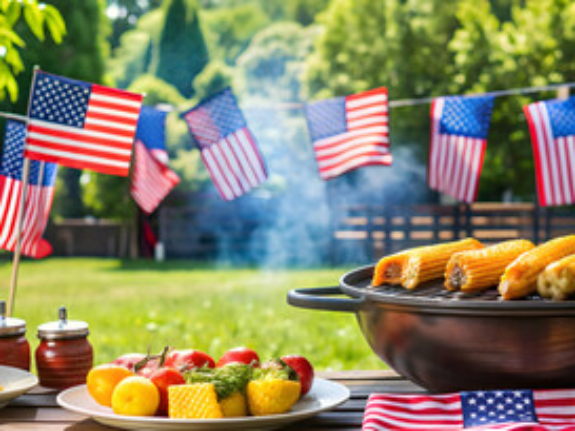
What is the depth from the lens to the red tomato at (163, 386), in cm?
225.6
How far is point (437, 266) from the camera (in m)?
2.516
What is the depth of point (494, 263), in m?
2.398
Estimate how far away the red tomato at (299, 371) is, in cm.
235.2
